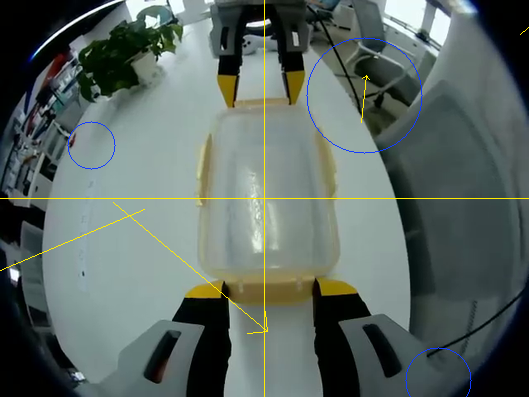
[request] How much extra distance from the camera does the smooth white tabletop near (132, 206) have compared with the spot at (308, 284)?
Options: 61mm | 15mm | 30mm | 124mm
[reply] 124mm
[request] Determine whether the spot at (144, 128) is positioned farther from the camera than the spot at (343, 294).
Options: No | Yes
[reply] Yes
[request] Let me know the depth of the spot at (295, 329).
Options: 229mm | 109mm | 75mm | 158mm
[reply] 158mm
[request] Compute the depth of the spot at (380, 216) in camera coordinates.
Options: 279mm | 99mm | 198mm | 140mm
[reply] 198mm
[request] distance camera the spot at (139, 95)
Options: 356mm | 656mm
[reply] 356mm
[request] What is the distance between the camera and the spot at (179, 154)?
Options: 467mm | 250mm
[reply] 250mm
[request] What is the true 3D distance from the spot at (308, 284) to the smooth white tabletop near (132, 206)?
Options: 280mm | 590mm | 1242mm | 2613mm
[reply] 280mm
